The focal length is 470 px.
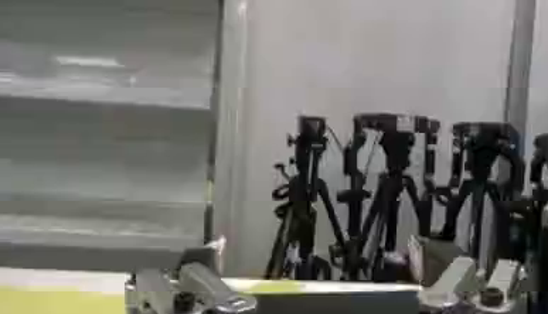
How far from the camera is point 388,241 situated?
4.547ft

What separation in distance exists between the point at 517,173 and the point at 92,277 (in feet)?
3.51

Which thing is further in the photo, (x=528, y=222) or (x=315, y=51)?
(x=315, y=51)

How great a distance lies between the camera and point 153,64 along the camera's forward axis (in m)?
1.60

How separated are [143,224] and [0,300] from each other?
0.68 m

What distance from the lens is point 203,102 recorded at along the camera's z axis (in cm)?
120.1

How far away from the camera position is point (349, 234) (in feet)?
4.46

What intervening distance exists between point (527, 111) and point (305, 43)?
0.91 m

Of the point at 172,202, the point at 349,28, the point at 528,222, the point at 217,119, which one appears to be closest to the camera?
the point at 217,119

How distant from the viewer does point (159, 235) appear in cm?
121.4

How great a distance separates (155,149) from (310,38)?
27.60 inches

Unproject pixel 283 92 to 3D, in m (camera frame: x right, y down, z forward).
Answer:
(0.040, -0.243, 1.774)

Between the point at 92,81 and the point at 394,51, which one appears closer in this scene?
the point at 92,81

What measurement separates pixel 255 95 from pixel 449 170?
754 millimetres

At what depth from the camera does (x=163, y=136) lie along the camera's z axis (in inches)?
61.82

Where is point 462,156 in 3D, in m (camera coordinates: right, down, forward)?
(0.629, -0.003, 1.520)

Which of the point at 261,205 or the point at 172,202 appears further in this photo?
the point at 261,205

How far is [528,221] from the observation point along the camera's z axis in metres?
1.35

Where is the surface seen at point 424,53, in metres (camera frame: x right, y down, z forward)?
(0.585, -0.405, 1.780)

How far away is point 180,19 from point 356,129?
2.370ft

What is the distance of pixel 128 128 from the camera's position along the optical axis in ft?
5.14

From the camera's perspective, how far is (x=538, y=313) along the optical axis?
1313 millimetres

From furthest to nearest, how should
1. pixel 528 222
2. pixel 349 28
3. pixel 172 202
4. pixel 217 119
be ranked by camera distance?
pixel 349 28, pixel 172 202, pixel 528 222, pixel 217 119
